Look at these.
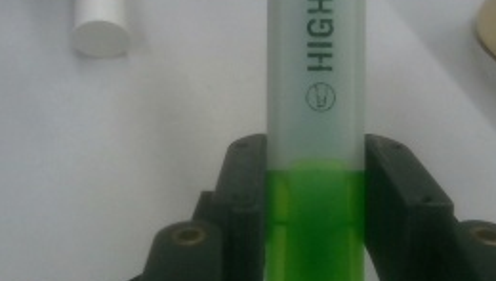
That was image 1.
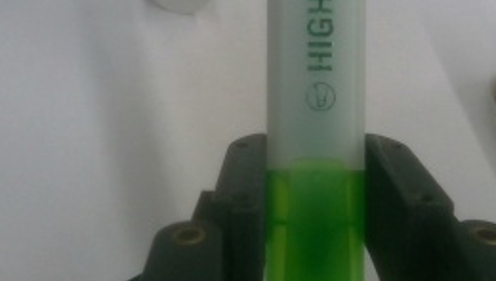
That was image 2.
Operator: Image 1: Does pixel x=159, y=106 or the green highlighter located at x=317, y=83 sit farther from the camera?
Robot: pixel x=159, y=106
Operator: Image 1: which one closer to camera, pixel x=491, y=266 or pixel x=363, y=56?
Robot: pixel x=491, y=266
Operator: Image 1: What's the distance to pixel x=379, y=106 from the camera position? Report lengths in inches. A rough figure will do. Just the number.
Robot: 9
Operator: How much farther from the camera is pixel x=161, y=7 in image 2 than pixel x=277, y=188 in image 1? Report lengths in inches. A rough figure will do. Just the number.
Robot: 5
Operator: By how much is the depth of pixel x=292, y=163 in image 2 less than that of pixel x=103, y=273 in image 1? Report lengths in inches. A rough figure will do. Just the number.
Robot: 4
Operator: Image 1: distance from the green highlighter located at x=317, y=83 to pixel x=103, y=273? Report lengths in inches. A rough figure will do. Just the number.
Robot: 5
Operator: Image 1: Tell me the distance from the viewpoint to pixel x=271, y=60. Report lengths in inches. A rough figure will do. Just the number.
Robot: 3
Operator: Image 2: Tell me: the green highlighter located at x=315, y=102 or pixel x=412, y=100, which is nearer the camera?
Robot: green highlighter located at x=315, y=102
